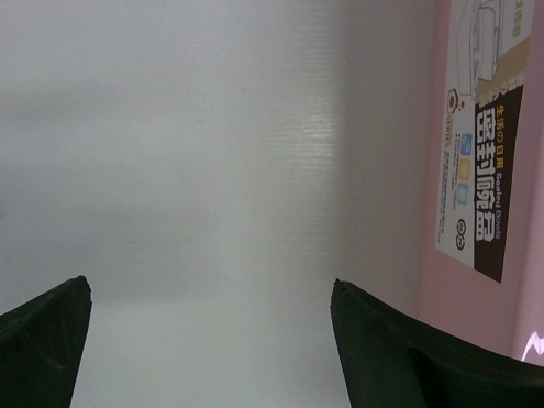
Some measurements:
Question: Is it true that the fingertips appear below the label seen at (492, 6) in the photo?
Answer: yes

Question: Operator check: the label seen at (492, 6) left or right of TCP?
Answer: right

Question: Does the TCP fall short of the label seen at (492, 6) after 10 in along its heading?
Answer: no

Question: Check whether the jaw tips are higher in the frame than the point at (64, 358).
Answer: yes

